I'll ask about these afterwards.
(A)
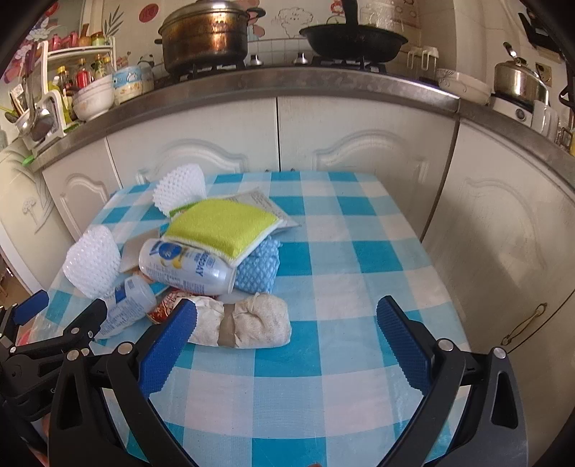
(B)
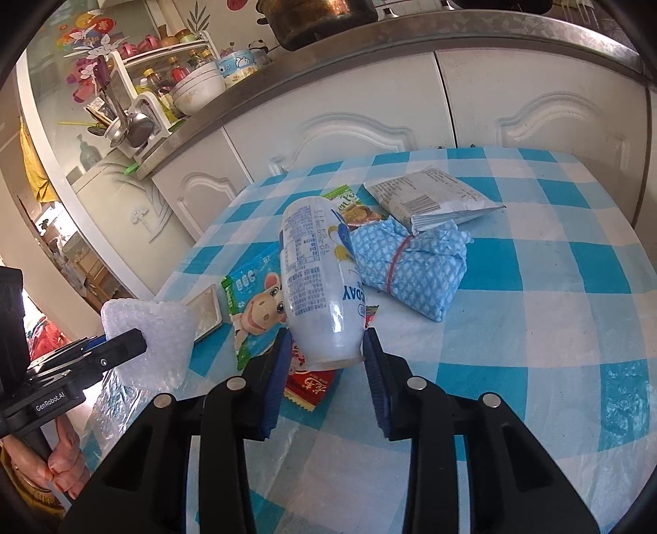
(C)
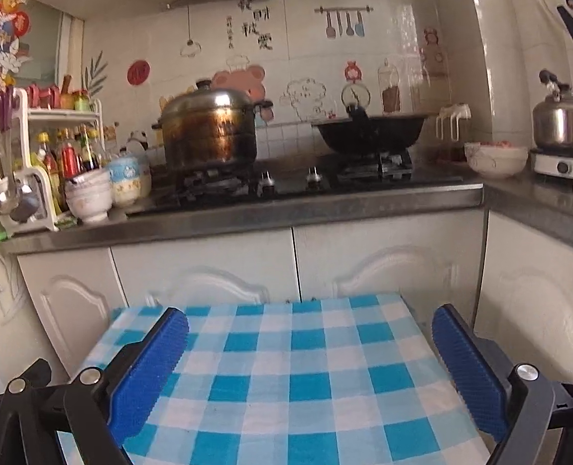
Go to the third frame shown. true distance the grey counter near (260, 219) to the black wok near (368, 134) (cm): 32.7
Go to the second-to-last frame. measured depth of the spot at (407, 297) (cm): 15.6
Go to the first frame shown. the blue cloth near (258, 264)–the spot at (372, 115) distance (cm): 36.2
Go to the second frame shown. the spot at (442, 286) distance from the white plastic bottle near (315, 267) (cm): 7.6
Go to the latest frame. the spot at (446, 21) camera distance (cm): 81.7
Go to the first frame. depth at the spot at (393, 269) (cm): 24.3
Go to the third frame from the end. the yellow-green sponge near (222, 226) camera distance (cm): 22.4
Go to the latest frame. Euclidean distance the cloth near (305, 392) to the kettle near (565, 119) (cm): 75.5
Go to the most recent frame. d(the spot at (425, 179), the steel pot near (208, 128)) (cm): 50.0
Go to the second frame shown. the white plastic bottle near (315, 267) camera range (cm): 11.8
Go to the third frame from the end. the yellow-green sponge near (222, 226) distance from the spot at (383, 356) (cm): 20.4
